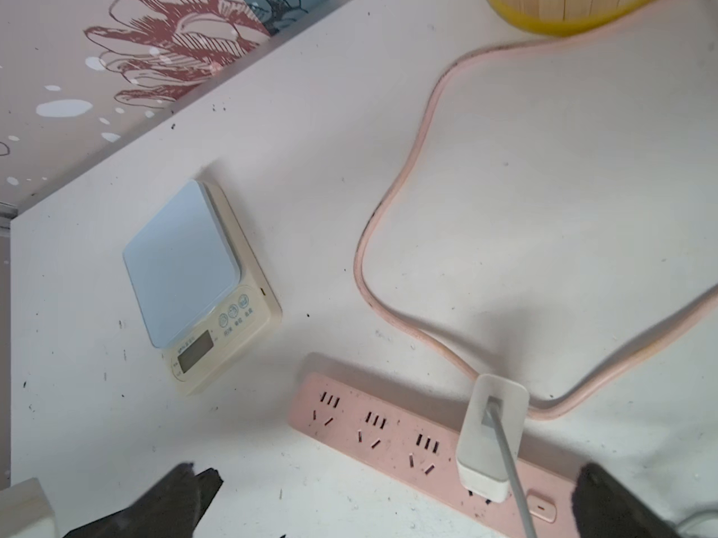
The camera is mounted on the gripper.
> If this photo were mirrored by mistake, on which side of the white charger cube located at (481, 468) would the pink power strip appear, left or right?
right
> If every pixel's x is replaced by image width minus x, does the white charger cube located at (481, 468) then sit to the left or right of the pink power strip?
left
